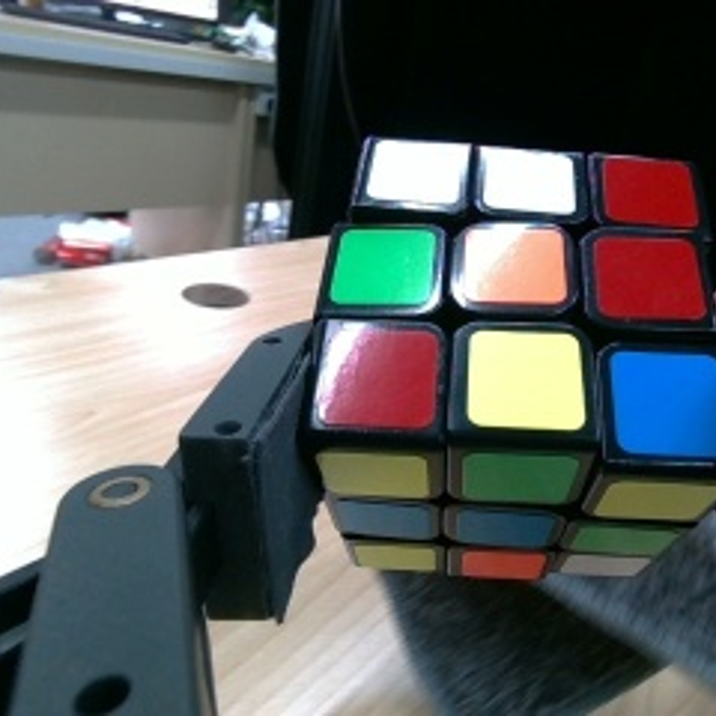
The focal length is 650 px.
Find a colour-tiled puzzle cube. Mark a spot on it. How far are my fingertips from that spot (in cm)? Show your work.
Where the fingertips would meet: pixel (501, 369), depth ~ 11.2 cm
Colour-tiled puzzle cube: pixel (517, 428), depth ~ 8.5 cm
Ahead = object depth - fingertip depth = 8.5 - 11.2 = -2.7 cm
Right of the fingertips ~ 0.0 cm
Down from the fingertips ~ 0.7 cm
Total distance = sqrt(ahead**2 + right**2 + down**2) = sqrt((-2.7)**2 + 0.0**2 + 0.7**2) = 2.8 cm
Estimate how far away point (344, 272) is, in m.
0.099
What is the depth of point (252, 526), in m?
0.074
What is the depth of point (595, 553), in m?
0.117
